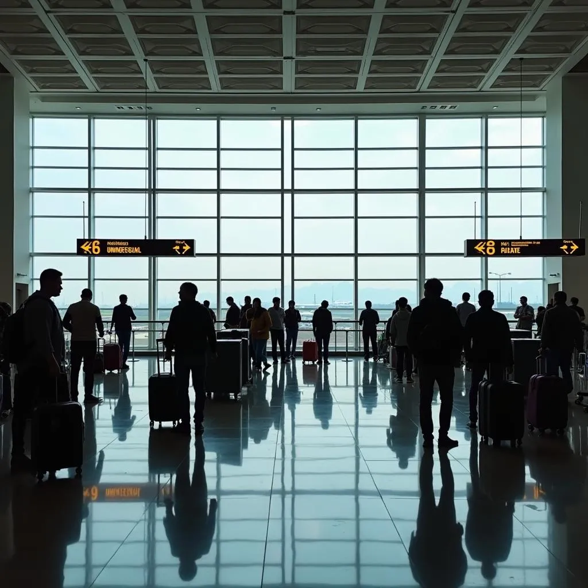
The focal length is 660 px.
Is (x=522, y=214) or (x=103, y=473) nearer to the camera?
(x=103, y=473)

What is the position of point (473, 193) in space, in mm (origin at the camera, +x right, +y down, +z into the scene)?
(6116, -3435, 22469)

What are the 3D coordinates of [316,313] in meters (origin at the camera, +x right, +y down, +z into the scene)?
(0.62, 0.54, 18.47)

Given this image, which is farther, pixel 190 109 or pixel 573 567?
pixel 190 109

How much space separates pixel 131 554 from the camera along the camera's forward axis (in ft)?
12.9

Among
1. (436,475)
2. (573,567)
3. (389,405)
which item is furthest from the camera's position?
(389,405)

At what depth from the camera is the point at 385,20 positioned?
15.4 m

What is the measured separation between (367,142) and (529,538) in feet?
64.5

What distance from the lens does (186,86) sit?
65.6 feet

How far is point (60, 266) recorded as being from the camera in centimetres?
2206

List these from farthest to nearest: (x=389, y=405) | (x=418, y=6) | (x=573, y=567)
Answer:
(x=418, y=6)
(x=389, y=405)
(x=573, y=567)

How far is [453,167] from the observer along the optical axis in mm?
22500

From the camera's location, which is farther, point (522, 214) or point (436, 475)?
point (522, 214)

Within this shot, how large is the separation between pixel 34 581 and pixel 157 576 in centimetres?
64

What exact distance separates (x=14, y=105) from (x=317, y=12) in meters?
9.59

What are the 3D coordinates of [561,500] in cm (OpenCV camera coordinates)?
(204, 158, 504)

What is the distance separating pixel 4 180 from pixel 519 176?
16.3 m

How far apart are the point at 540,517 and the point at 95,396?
8299mm

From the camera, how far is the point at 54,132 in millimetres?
22172

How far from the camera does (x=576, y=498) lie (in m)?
5.08

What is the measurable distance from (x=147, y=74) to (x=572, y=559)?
17.7m

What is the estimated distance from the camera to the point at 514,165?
72.9 ft

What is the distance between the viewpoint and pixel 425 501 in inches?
197
